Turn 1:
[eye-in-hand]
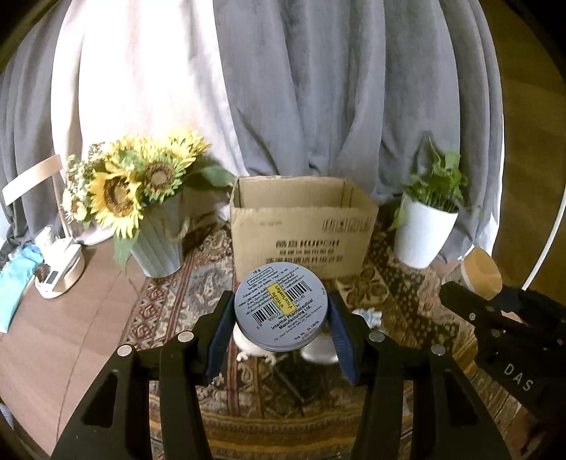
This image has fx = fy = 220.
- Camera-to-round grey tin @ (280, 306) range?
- 10.0 cm.
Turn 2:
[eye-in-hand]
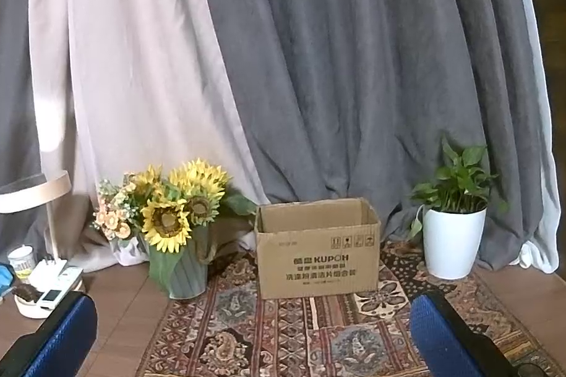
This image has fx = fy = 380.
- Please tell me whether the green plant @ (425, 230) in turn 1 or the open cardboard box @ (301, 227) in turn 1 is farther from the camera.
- The green plant.
